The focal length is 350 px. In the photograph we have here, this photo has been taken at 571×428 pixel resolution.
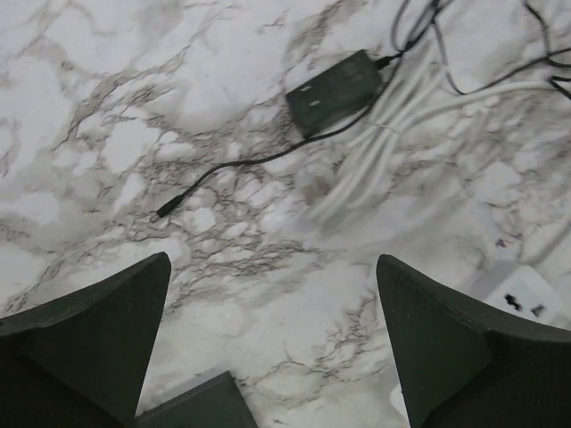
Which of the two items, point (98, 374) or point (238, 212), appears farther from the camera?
point (238, 212)

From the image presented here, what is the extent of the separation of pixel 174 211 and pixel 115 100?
11.8cm

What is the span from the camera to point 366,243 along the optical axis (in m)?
0.313

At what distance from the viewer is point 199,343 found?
31.5 cm

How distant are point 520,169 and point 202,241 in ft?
0.962

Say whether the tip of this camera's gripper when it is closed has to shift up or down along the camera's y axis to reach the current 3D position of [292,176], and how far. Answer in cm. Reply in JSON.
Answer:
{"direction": "up", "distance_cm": 5.6}

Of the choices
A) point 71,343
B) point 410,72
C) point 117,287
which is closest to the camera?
point 71,343

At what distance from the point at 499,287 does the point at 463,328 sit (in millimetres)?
244

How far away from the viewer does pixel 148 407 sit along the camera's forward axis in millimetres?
315

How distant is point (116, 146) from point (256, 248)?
160 millimetres

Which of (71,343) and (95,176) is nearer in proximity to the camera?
(71,343)

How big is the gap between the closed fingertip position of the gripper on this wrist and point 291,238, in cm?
16.6

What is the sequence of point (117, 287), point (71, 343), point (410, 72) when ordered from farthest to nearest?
point (410, 72) → point (117, 287) → point (71, 343)

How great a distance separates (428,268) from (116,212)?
0.288 metres

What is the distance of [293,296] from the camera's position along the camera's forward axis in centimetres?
31.3

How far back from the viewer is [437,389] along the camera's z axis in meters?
0.090

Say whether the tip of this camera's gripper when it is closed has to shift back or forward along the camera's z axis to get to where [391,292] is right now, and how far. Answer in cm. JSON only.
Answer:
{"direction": "back", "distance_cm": 1.9}

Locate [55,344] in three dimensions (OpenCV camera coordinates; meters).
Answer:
(-0.051, 0.028, 0.076)

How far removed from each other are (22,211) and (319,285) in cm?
28.4

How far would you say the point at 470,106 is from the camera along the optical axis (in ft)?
1.025

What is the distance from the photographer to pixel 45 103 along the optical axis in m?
0.323

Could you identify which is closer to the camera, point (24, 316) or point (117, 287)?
point (24, 316)

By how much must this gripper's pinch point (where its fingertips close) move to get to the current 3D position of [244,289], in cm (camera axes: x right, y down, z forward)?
(-3.3, 4.5, 16.6)

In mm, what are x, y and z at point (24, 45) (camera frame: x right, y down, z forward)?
(-248, -162, 325)

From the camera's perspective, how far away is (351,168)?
281 mm

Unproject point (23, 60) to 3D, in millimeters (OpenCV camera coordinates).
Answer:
(-249, -148, 325)

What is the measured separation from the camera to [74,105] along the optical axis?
0.323 meters
